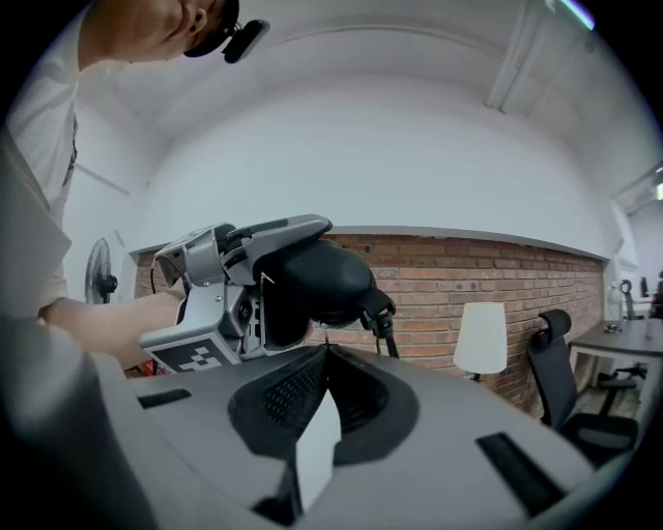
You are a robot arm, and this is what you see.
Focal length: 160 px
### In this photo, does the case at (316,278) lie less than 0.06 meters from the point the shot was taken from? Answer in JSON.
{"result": false}

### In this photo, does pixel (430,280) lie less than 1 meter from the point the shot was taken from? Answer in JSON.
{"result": true}

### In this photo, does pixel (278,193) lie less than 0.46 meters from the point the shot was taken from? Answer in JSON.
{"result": false}

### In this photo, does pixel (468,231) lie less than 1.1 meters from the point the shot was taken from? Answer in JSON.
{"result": true}

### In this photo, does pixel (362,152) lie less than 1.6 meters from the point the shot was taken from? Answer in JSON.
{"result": true}

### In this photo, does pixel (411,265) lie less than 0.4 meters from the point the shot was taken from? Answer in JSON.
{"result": false}

